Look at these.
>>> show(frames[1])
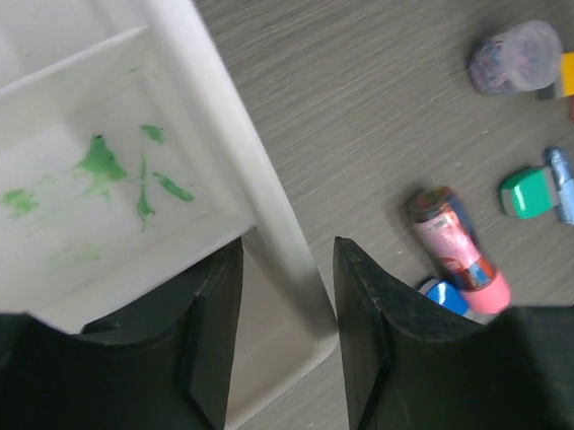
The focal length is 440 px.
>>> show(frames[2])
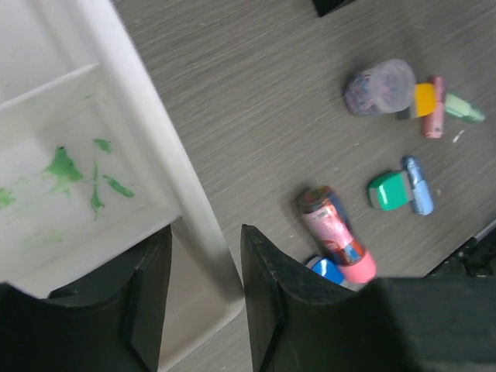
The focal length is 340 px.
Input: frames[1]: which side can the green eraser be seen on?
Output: right
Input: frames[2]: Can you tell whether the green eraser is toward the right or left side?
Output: right
